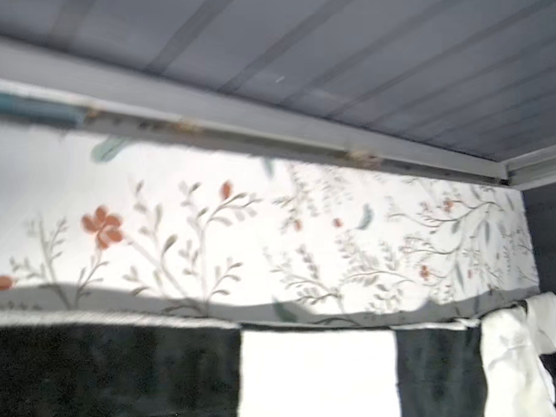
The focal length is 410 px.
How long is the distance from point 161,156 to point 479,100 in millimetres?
301

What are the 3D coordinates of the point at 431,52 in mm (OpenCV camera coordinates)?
(94, -91, 302)

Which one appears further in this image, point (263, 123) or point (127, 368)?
point (263, 123)

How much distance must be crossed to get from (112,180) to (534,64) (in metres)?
0.322

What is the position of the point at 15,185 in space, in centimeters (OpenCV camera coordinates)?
(-10.6, -0.9, 15.4)

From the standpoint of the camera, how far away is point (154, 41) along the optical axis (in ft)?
0.713

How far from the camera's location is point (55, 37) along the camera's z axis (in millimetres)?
194

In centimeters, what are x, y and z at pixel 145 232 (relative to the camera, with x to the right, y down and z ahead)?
(-6.5, 1.1, 19.3)

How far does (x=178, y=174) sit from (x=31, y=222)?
0.080 m

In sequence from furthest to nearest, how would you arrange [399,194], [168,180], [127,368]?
[399,194] → [168,180] → [127,368]

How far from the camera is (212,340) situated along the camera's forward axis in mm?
197

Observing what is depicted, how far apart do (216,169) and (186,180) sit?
2.3cm

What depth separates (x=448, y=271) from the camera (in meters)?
0.424

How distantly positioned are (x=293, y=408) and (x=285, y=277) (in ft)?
0.238

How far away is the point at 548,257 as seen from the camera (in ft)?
2.136

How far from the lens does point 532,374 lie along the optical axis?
17.30 inches

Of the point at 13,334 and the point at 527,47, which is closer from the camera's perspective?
the point at 13,334

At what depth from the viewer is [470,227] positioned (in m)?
0.484

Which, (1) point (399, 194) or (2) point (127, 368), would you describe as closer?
(2) point (127, 368)

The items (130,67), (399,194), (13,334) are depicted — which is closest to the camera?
(13,334)

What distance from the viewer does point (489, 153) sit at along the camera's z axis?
60.0cm

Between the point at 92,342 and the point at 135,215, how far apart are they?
62 millimetres

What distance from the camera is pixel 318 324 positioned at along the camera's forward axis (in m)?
0.269
